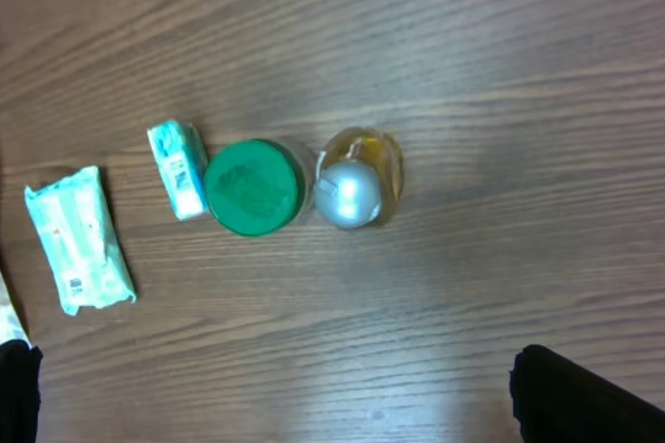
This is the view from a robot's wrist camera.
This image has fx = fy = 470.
Q1. Is the silver cap seen at x=347, y=188 beyond where the jaws end up after a 0.2 metres advance along their pointing direction? Answer yes or no.
A1. No.

Q2. Compute the lateral displacement of the silver cap seen at x=347, y=188 from the center of the fingertips. Use a full sentence.
A2. The lateral shift required before the jaws line up with the silver cap seen at x=347, y=188 is 0.027 metres to the right.

Q3. How much does the wrist need to advance for the fingertips to be even with the green-lidded jar seen at x=260, y=172? Use a full sentence.
A3. The fingertips would come level with the green-lidded jar seen at x=260, y=172 after a forward move of 0.219 metres.

Q4. sideways offset the green-lidded jar seen at x=260, y=172 vs gripper
Use a full sentence.
A4. To be in line with the green-lidded jar seen at x=260, y=172, the fingertips should slide 0.019 metres to the left.

